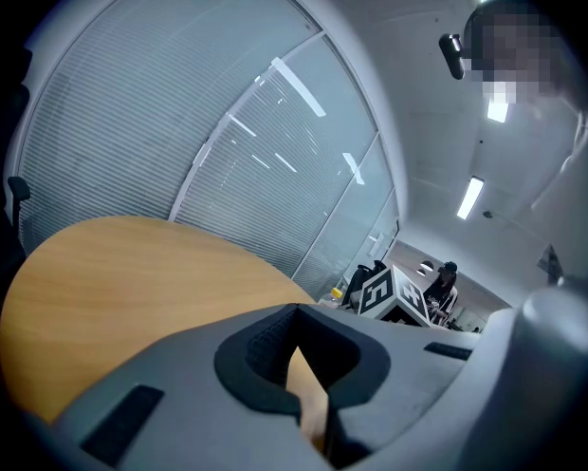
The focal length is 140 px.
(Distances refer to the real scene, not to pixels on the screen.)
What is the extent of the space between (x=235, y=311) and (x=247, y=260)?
1.260 ft

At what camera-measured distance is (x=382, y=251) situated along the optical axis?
3086 millimetres

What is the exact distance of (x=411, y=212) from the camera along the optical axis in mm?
3266

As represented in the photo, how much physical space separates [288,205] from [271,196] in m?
0.156

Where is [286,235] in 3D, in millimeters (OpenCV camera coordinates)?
(-56, 4, 1125)

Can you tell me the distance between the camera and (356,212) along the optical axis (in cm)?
156.9

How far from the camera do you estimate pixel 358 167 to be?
1.267m

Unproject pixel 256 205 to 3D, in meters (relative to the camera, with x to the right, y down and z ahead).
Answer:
(-0.235, -0.188, 0.873)

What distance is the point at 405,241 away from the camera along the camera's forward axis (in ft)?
10.600

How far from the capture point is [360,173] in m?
1.318

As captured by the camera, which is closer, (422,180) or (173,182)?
(173,182)

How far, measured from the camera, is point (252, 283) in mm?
547

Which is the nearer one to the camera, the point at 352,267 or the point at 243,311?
the point at 243,311

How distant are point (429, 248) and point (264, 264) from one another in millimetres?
4176

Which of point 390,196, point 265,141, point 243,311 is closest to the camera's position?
point 243,311

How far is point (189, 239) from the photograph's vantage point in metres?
0.555

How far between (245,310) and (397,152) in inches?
97.95

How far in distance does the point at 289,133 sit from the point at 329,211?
29.58 inches

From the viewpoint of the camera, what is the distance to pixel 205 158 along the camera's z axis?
23.49 inches

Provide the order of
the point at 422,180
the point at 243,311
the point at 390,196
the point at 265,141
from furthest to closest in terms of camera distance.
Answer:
the point at 422,180 > the point at 390,196 > the point at 265,141 > the point at 243,311

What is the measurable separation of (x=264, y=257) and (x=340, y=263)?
1.221 meters

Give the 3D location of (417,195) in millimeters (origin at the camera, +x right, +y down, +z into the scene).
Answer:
(3175, -1044, 2914)
